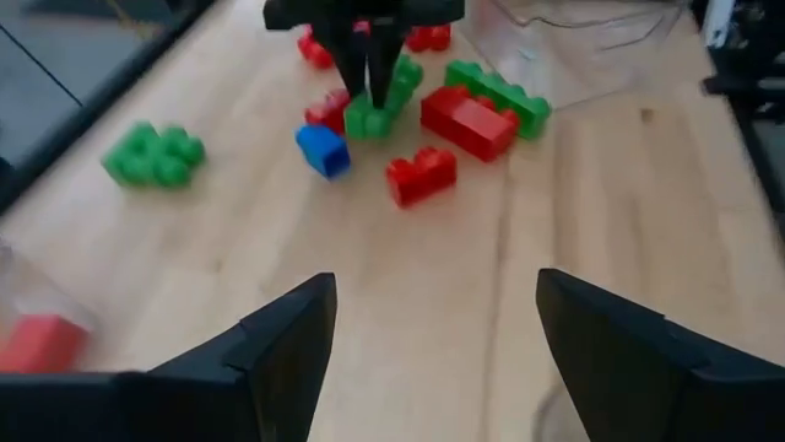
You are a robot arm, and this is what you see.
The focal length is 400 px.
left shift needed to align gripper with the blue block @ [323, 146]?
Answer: Yes.
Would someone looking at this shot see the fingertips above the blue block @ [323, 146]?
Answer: No.
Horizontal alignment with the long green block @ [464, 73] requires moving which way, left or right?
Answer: Right.
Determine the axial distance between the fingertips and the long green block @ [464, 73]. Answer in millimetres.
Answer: 388 millimetres.
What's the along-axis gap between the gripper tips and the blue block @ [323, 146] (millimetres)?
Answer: 300 millimetres.
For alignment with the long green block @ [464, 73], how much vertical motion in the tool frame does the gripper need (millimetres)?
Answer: Up 64 millimetres.
